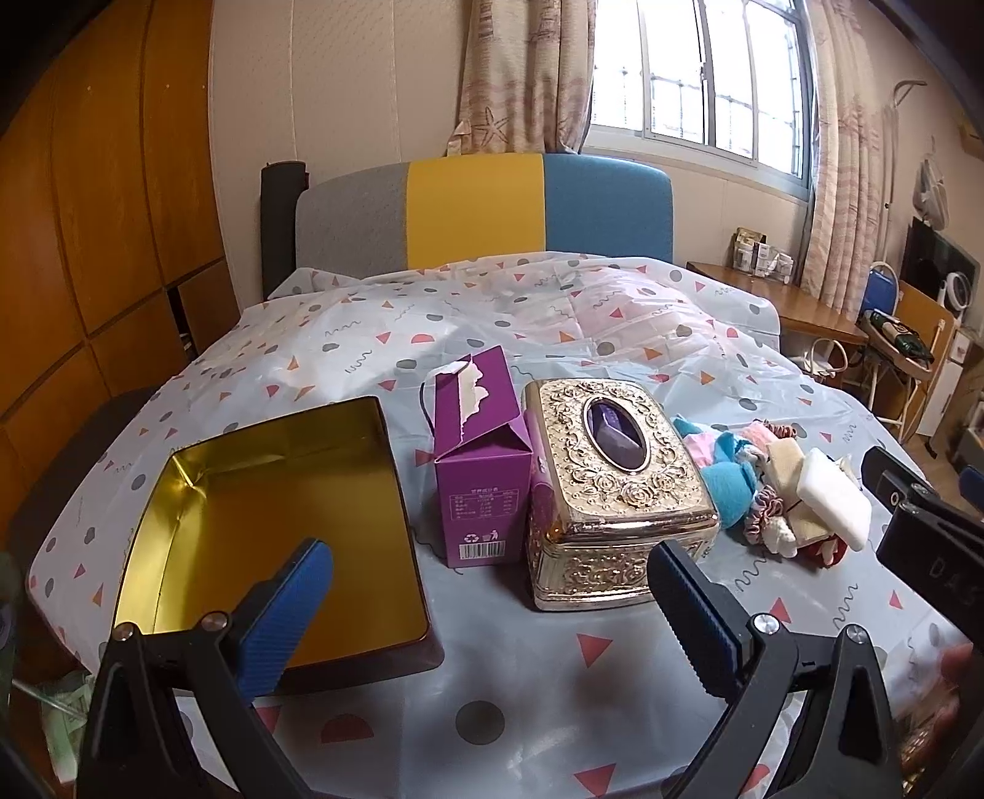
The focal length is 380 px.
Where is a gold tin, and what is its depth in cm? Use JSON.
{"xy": [234, 500], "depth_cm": 33.9}
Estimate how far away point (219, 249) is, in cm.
111.8
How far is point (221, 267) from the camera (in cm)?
114.3
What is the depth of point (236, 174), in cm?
96.6
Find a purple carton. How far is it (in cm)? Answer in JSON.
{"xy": [483, 456], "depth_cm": 21.8}
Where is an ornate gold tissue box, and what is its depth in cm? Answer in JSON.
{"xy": [620, 487], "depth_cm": 21.6}
